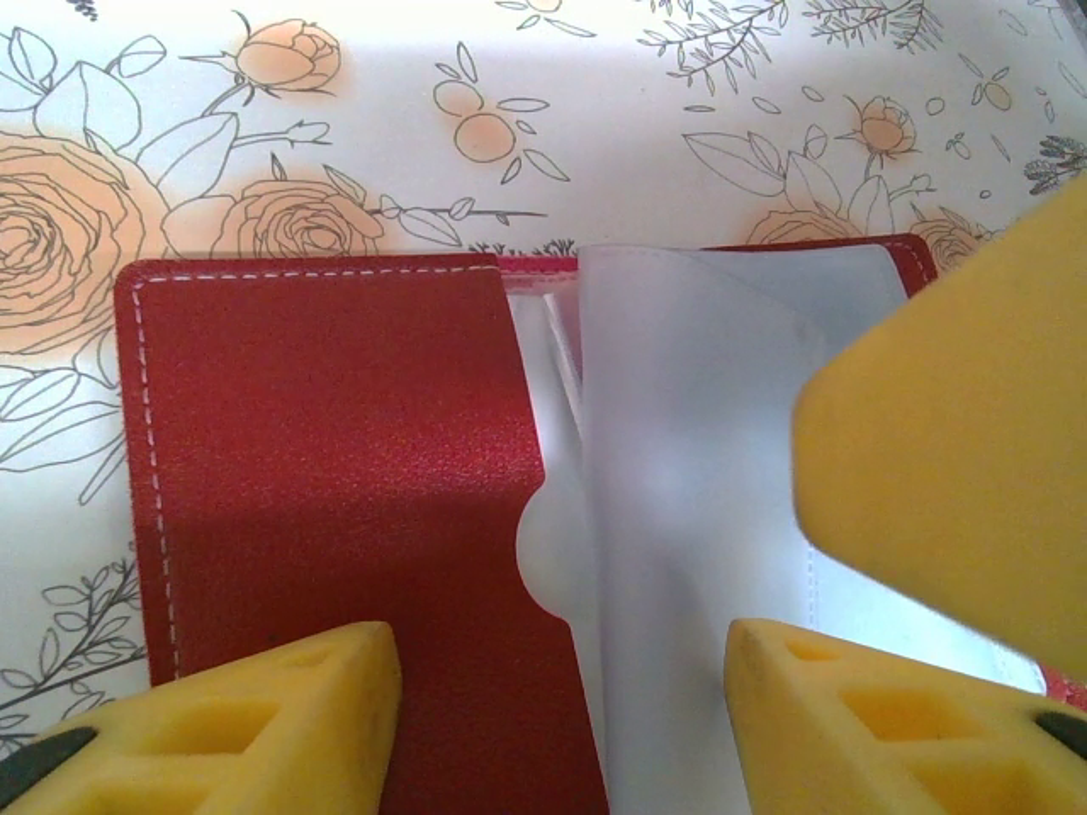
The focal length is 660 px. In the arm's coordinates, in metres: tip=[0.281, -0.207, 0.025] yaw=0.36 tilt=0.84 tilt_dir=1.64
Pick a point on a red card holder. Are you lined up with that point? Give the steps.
Red card holder: pixel (337, 467)
Where the gripper would land if lowered vertically: (546, 650)
Gap right in the picture ≈ -0.033 m
Gap up in the picture ≈ 0.026 m
Picture right, in the arm's axes = (cos(yaw), sin(yaw)) = (cos(0.36), sin(0.36)) = (0.936, 0.352)
Picture up, in the arm's axes = (-sin(yaw), cos(yaw)) = (-0.352, 0.936)
Move = gap right × picture right + gap up × picture up = -0.033 × (0.936, 0.352) + 0.026 × (-0.352, 0.936) = (-0.040, 0.013) m
New position = tip + move = (0.281, -0.207) + (-0.040, 0.013) = (0.241, -0.194) m
Length of the move = √((-0.040)² + 0.013²) = 0.042 m
Lined up (within 0.02 m)? 0.042 ≥ 0.02, so no
